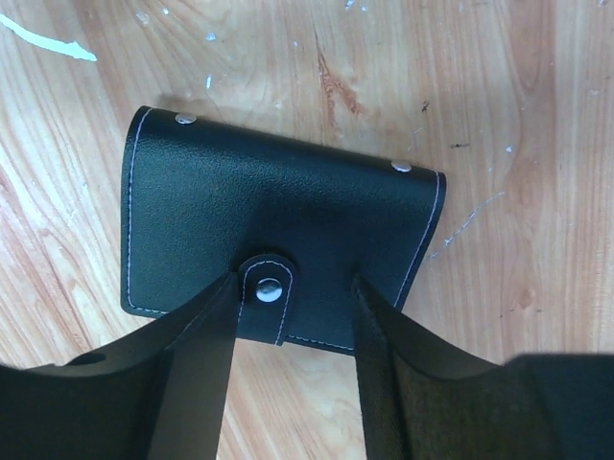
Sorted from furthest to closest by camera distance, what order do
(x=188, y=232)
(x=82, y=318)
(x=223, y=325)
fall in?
(x=82, y=318), (x=188, y=232), (x=223, y=325)

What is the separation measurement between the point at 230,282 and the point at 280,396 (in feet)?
0.30

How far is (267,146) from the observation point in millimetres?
137

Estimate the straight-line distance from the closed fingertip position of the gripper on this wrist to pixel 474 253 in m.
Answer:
0.07

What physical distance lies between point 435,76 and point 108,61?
11.1 cm

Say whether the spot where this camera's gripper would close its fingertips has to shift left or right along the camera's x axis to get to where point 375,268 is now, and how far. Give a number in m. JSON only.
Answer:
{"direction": "right", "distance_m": 0.030}

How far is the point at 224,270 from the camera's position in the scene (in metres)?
0.15

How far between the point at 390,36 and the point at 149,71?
0.08 m

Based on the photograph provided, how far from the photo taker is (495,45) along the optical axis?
130 millimetres

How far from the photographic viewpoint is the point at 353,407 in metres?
0.20

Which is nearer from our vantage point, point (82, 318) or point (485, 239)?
point (485, 239)

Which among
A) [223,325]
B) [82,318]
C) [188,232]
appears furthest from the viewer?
[82,318]

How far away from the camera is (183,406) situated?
85 millimetres

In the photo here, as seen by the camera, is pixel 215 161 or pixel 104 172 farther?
pixel 104 172

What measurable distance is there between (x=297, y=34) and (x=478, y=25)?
0.187 feet

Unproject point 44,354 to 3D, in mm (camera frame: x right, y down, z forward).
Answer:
(-126, 60, 197)

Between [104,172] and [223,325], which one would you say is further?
[104,172]

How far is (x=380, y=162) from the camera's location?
14.1cm

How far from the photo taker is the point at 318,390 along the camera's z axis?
0.20 m

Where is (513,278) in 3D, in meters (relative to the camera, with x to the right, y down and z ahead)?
(0.082, 0.019, 0.164)

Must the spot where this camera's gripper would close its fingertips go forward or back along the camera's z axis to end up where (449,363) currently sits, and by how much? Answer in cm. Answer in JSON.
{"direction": "back", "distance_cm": 8.0}

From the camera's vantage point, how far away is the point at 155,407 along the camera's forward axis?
0.229 ft

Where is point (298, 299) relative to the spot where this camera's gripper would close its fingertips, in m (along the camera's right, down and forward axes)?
(0.002, 0.007, 0.005)

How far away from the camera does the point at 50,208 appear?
0.541ft

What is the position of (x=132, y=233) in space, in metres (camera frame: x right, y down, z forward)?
(-0.061, 0.001, 0.144)

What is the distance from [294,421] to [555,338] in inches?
4.95
